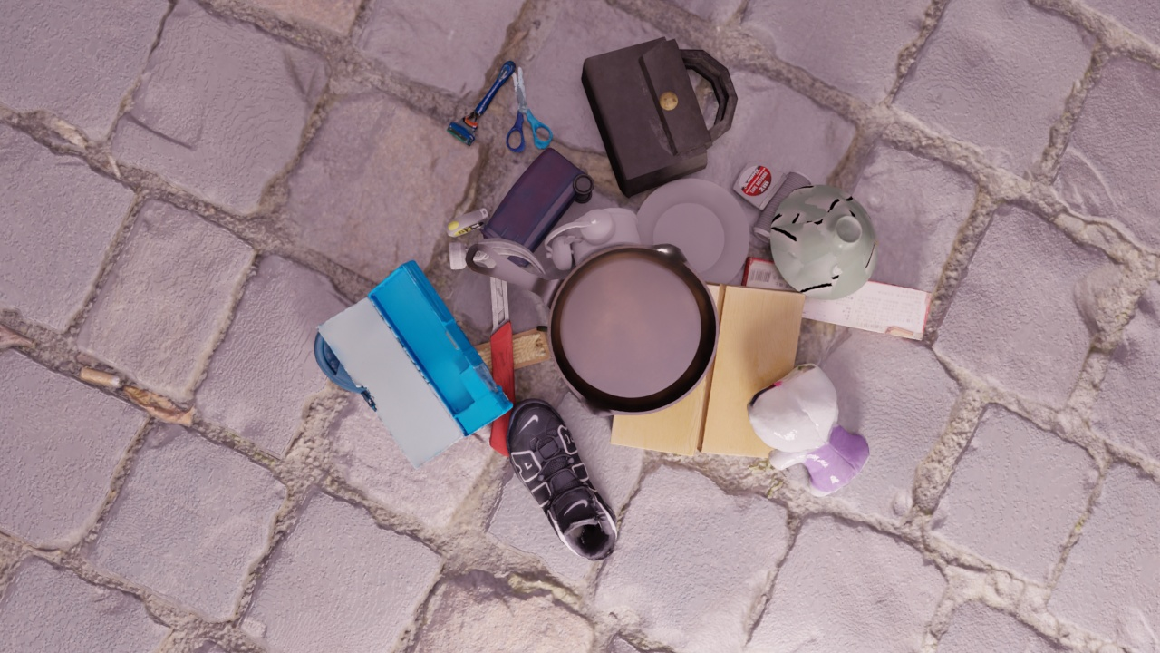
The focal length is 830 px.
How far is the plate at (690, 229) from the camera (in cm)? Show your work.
Edges: (647, 196), (746, 258)
Actual size across the line of sight ~ 17.2 cm
Apparent size = sqrt((746 - 647)**2 + (258 - 196)**2) = 117 px
Distance from the camera = focal length * actual size / apparent size = 830 * 17.2 / 117 = 122.0 cm
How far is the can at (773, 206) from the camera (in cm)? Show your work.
Edges: (803, 175), (755, 235)
Actual size across the line of sight ~ 11.2 cm
Apparent size = sqrt((803 - 755)**2 + (235 - 175)**2) = 77 px
Distance from the camera = focal length * actual size / apparent size = 830 * 11.2 / 77 = 120.7 cm
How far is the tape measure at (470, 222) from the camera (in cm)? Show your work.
Edges: (446, 231), (489, 214)
Actual size across the line of sight ~ 6.5 cm
Apparent size = sqrt((489 - 446)**2 + (231 - 214)**2) = 46 px
Distance from the camera = focal length * actual size / apparent size = 830 * 6.5 / 46 = 117.3 cm
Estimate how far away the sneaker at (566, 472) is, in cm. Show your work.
Edges: (516, 403), (602, 560)
Actual size across the line of sight ~ 24.5 cm
Apparent size = sqrt((602 - 516)**2 + (560 - 403)**2) = 179 px
Distance from the camera = focal length * actual size / apparent size = 830 * 24.5 / 179 = 113.6 cm
